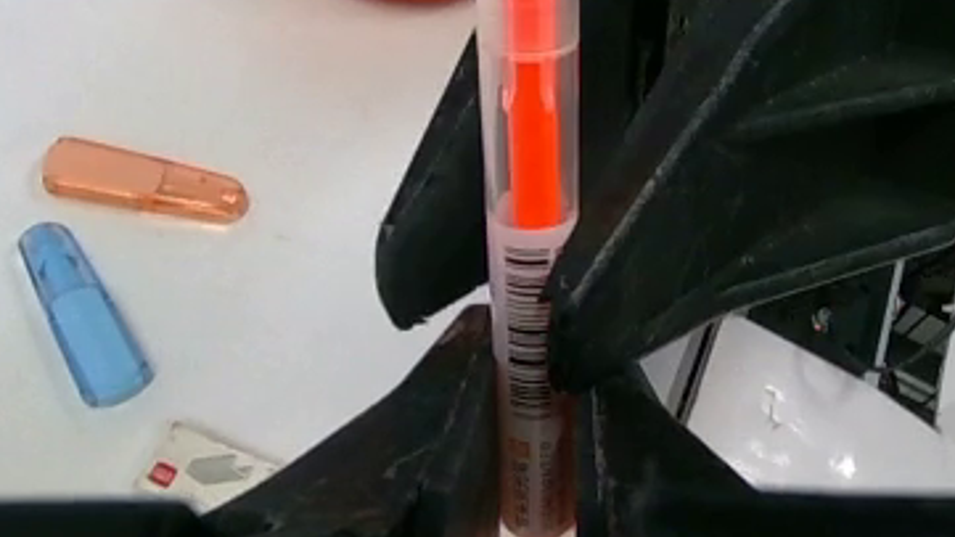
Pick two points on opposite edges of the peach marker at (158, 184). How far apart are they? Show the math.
Actual size ≈ 8.8 cm
Opposite edges: (40, 162), (249, 201)
Size in pixels = √((249 - 40)² + (201 - 162)²) = 213 px
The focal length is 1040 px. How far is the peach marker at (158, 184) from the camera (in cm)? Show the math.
Distance from the camera = focal length × actual size / size in pixels = 1040 × 8.8 / 213 = 43.0 cm
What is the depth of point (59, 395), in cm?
40.9
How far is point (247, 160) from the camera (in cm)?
49.1
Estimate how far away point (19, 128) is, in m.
0.463
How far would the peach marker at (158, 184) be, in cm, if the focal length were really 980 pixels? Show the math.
Distance from the camera = focal length × actual size / size in pixels = 980 × 8.8 / 213 = 40.5 cm
